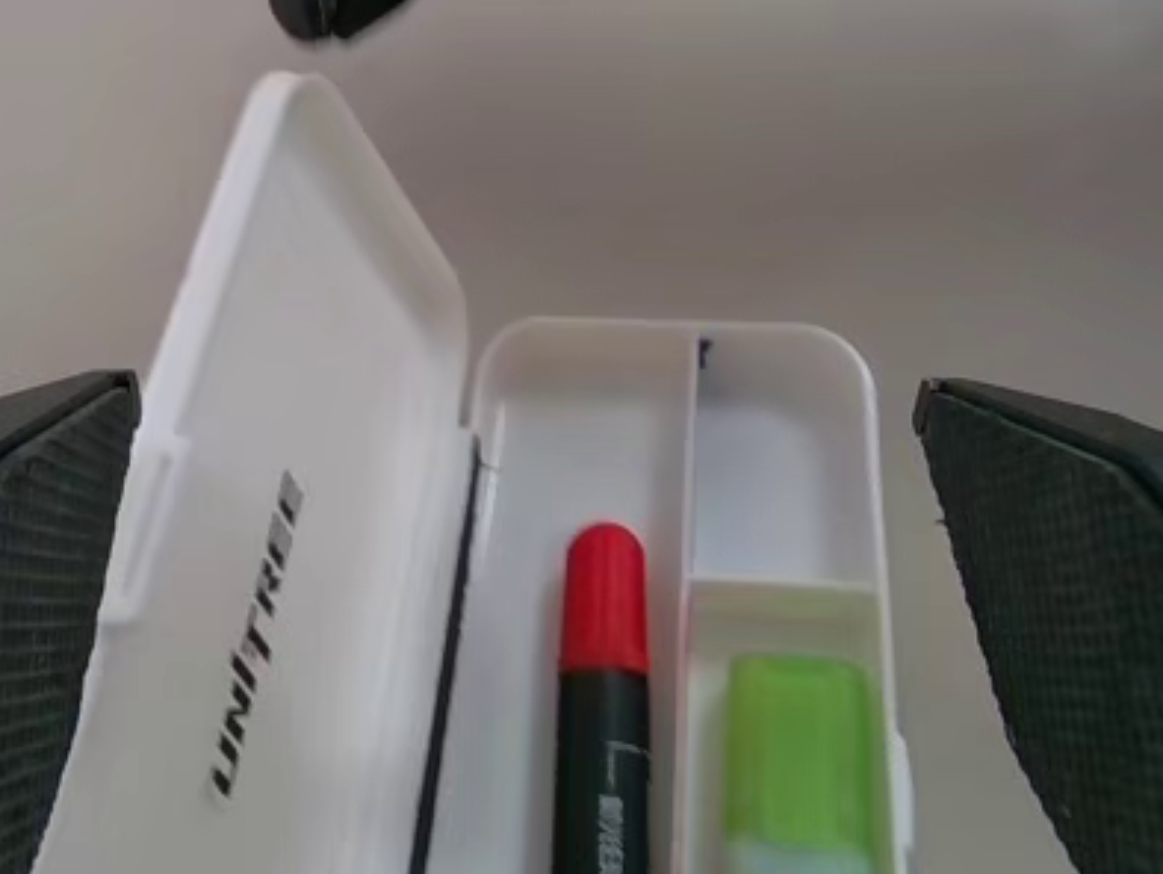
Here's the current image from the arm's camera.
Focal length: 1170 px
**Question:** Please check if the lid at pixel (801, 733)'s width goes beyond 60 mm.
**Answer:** no

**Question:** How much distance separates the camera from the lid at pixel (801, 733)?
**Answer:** about 201 mm

